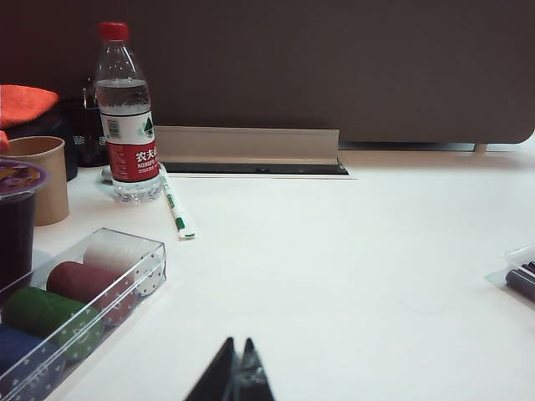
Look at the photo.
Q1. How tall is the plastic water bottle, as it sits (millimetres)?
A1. 223 millimetres.

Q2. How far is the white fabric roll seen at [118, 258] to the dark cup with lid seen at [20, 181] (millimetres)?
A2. 100 millimetres.

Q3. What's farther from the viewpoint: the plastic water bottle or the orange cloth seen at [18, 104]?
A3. The orange cloth.

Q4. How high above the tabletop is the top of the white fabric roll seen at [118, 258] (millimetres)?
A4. 45 millimetres.

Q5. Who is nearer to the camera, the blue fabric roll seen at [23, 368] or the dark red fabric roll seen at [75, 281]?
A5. The blue fabric roll.

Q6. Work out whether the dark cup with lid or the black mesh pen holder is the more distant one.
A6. The black mesh pen holder.

